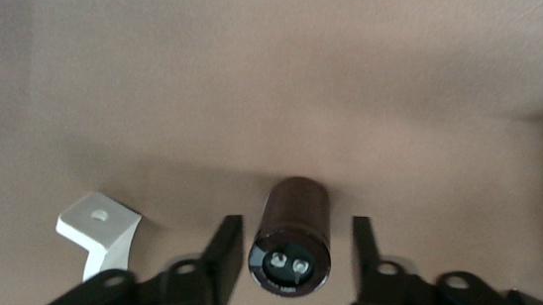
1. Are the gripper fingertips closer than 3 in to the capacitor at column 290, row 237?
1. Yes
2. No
1
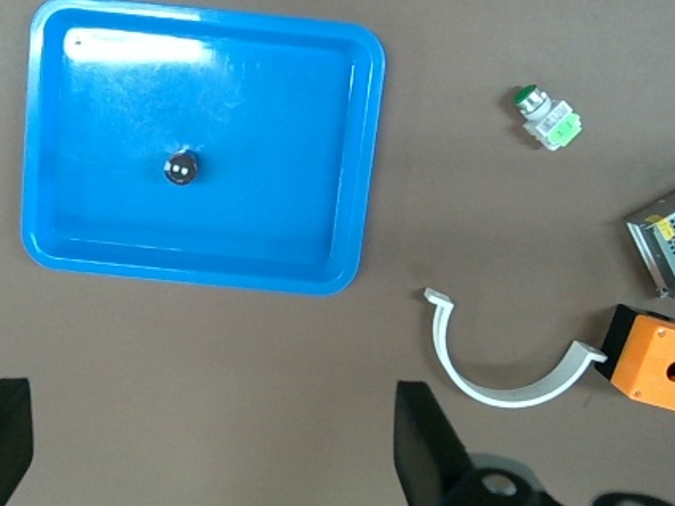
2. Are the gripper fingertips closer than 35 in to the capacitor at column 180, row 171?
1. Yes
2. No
1
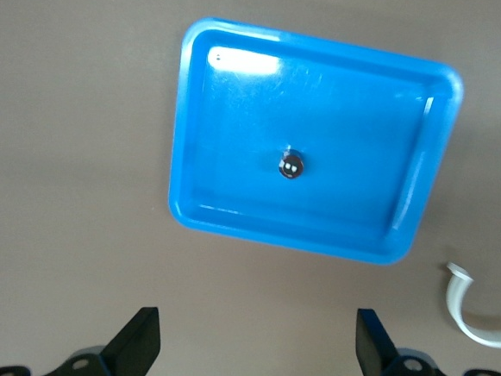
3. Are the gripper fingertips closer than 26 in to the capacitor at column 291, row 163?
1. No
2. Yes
2
